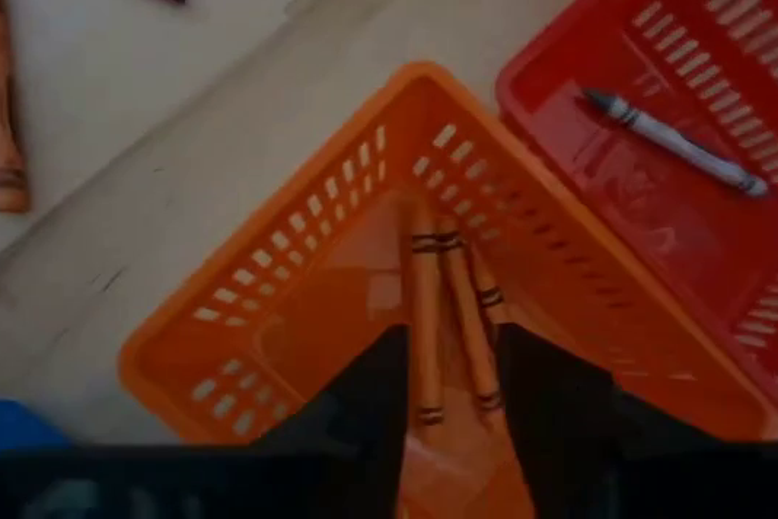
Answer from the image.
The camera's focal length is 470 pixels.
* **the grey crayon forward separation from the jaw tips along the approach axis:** 10.5 centimetres.
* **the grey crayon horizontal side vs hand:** Right.
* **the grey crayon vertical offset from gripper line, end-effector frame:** 3.5 centimetres up.
